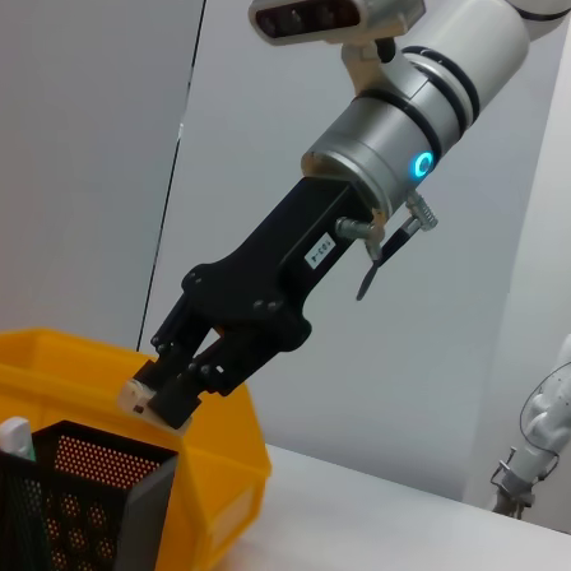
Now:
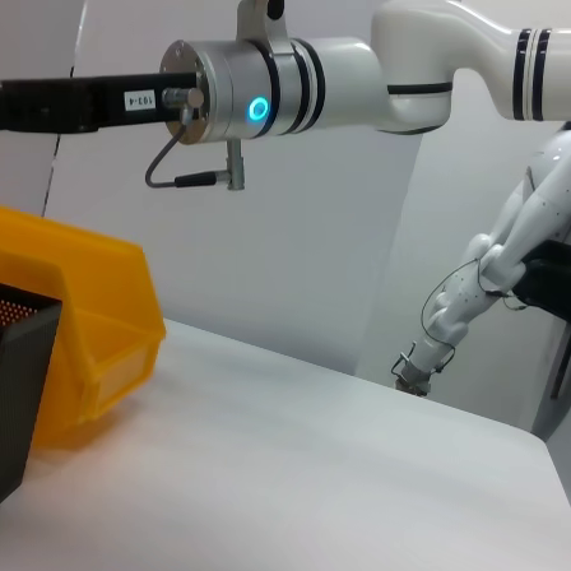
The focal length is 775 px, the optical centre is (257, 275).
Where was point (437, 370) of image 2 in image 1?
[540, 478]
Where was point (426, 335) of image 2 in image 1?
[526, 442]
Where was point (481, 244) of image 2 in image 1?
out of view
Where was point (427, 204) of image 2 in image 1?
[514, 302]
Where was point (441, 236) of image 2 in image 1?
[532, 334]
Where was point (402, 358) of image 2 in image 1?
[501, 467]
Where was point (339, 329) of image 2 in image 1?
[443, 450]
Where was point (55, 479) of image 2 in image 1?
out of view
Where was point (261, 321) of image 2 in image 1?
[360, 443]
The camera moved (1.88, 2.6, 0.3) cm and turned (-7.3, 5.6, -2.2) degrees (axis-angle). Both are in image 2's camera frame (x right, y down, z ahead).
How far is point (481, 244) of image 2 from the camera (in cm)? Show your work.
Same point in image 1: out of view, so can't triangulate
Depth ≈ 217.9 cm
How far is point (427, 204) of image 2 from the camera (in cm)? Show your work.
Same point in image 1: (514, 302)
Lens distortion: small
Without the rotation = (514, 302) rotated by (7.3, -5.6, 2.2) degrees = (434, 212)
Parallax in y = 212 - 204 = 8 px, too small to triangulate
Depth ≈ 257.1 cm
